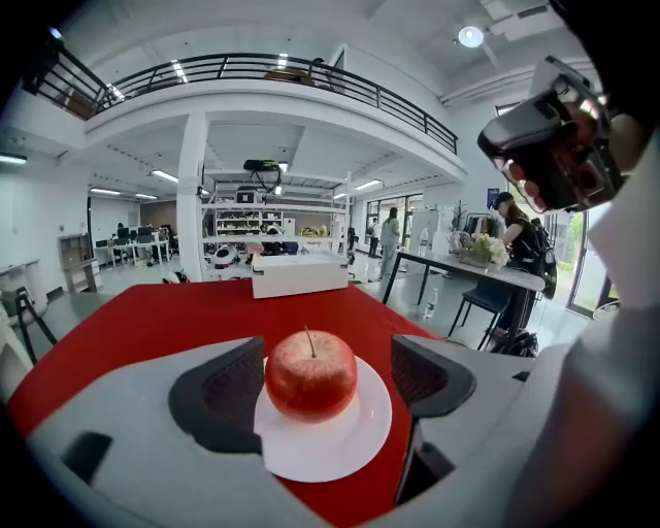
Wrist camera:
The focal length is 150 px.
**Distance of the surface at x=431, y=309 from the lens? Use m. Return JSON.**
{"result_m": 1.54}

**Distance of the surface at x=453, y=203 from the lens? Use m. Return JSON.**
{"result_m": 3.37}

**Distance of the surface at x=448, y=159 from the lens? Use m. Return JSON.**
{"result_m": 2.57}

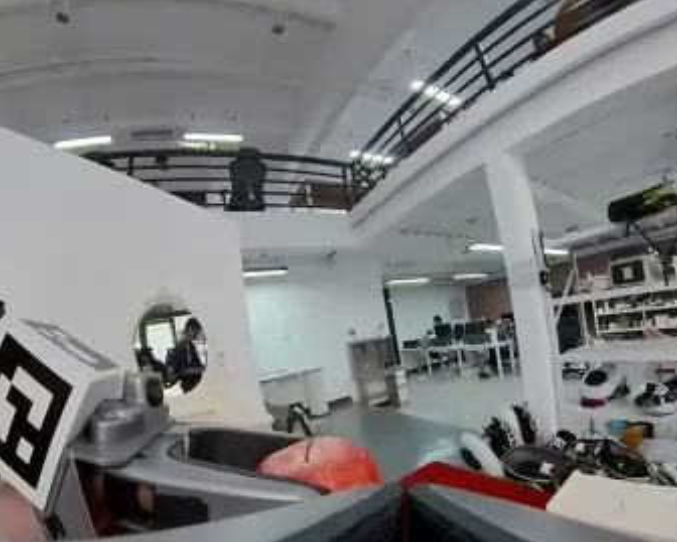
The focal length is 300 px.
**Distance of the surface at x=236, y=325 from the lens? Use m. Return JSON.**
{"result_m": 2.06}

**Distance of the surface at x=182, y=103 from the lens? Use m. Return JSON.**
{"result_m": 5.72}

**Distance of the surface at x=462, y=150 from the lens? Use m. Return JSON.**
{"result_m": 2.51}

